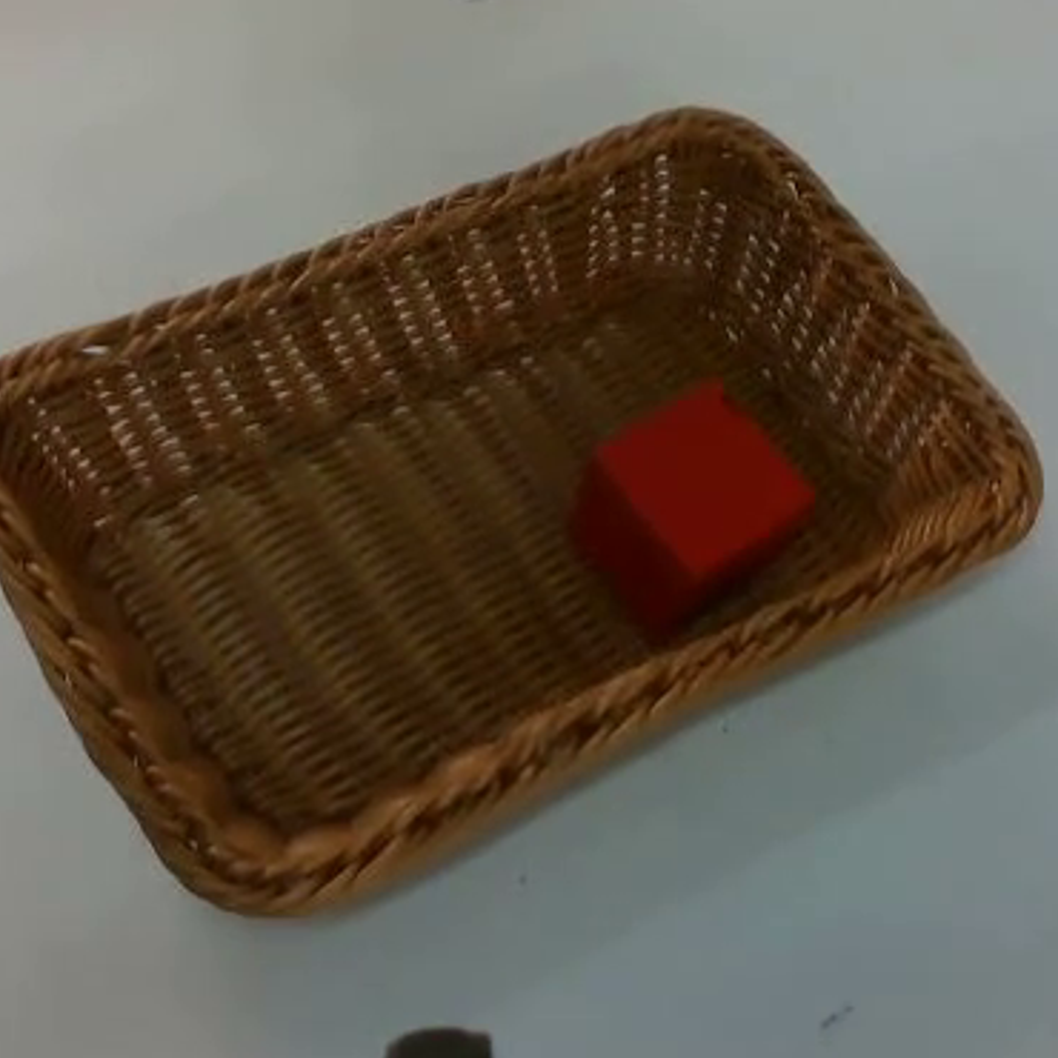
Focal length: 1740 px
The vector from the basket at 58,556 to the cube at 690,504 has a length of 18 centimeters.
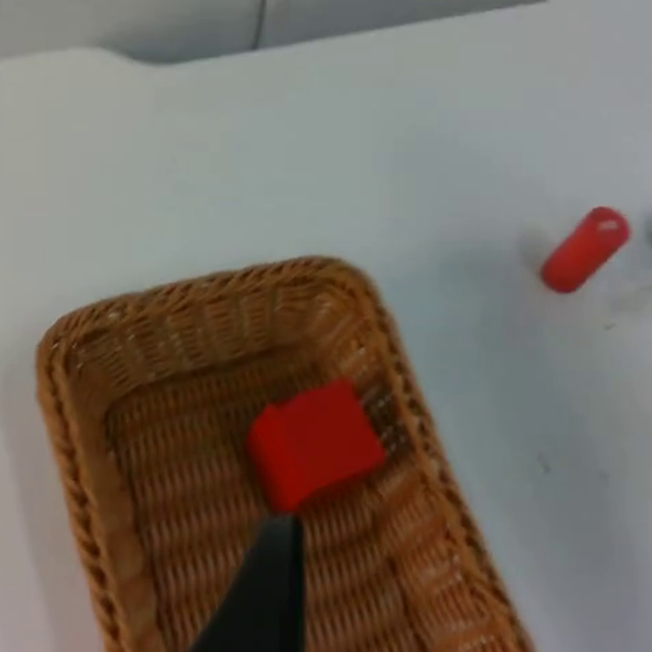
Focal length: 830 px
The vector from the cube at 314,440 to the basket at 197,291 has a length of 10 centimeters.
